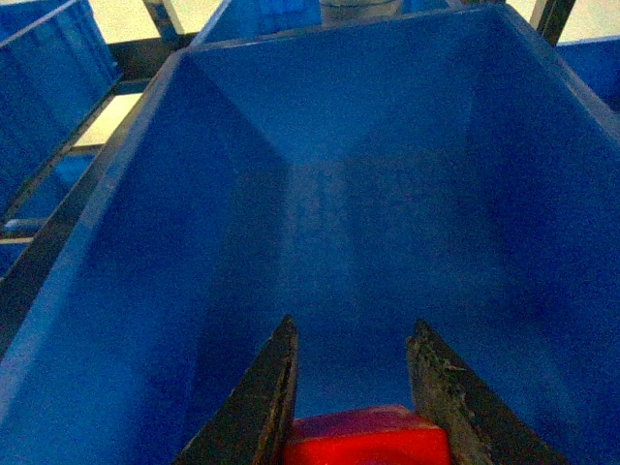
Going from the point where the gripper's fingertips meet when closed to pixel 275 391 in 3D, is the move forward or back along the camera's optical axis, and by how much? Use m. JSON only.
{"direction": "back", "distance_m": 0.031}

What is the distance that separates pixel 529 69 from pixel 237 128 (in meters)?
0.324

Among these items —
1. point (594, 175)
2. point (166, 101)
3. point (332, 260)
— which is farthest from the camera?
point (332, 260)

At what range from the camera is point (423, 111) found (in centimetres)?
48.5

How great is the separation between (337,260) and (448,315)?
0.127m

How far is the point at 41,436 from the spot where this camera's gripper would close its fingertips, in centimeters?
18.5

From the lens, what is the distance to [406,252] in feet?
1.365

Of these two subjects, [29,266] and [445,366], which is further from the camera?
[29,266]

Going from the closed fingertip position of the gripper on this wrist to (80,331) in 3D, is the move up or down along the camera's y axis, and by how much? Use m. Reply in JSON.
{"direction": "down", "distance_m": 0.031}

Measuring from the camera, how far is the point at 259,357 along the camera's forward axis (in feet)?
0.263

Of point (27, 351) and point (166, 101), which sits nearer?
point (27, 351)

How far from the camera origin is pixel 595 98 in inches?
10.53

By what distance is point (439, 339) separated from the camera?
0.086 metres

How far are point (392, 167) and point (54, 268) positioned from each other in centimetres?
39.6

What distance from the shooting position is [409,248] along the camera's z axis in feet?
1.376

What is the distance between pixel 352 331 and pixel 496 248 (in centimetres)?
17.8

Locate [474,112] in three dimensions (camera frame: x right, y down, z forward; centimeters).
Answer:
(19.0, -15.4, 46.6)

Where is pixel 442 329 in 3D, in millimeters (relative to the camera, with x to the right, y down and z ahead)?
(114, 83, 352)

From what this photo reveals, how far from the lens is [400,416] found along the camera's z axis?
8.4 cm

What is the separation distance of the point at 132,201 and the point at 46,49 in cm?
59.2

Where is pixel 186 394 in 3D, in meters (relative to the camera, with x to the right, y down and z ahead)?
(-0.113, 0.135, 0.332)

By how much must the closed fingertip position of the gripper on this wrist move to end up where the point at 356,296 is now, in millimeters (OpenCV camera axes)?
(31, 35, 287)

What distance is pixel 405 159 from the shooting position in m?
0.516

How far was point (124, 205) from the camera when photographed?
281mm

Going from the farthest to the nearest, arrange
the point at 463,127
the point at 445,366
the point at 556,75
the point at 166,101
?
1. the point at 463,127
2. the point at 166,101
3. the point at 556,75
4. the point at 445,366

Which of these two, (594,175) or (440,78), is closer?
(594,175)

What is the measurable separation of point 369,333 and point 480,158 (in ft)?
0.843
